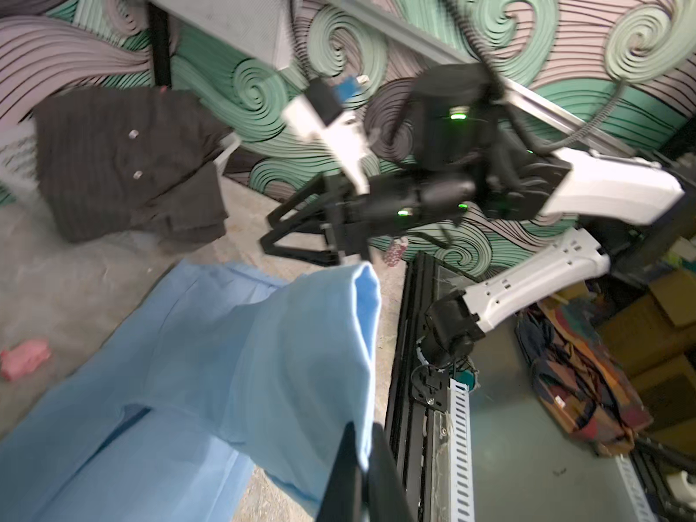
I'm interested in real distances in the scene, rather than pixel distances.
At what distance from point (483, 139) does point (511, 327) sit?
614 mm

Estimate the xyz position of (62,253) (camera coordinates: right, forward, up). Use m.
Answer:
(-0.453, 0.484, 0.011)

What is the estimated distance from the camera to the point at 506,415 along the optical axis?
538 millimetres

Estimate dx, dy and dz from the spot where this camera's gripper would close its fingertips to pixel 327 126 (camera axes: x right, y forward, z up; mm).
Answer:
(-20, 150, 156)

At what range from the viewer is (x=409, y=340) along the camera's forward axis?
580 mm

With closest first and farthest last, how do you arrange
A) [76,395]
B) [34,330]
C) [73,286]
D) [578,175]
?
[578,175]
[76,395]
[34,330]
[73,286]

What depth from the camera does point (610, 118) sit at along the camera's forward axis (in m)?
0.540

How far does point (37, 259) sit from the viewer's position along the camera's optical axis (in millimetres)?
466

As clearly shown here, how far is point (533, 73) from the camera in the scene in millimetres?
531

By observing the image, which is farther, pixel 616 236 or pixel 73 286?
pixel 73 286

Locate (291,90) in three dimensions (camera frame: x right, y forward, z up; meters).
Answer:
(-0.126, 0.667, 0.356)

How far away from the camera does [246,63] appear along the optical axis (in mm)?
659

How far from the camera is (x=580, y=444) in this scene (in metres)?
0.547

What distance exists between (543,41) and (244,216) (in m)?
0.659

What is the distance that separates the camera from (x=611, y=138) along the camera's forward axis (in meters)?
0.540

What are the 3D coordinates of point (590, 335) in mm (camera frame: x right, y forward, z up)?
(636, 735, -182)

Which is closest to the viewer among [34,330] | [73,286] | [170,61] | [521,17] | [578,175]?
[578,175]

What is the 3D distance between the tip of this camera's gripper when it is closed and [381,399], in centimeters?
43.0

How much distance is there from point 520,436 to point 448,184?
0.500m

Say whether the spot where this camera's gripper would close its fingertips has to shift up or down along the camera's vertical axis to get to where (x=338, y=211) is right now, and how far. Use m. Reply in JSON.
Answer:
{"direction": "up", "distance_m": 0.093}

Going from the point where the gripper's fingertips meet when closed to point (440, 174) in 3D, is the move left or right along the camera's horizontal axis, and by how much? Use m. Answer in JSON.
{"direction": "right", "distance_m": 0.083}

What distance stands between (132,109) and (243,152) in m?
0.235

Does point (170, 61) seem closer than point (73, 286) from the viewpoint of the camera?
No

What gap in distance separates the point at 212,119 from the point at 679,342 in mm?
2425

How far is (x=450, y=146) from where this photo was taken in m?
0.237

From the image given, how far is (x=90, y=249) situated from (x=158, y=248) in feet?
0.306
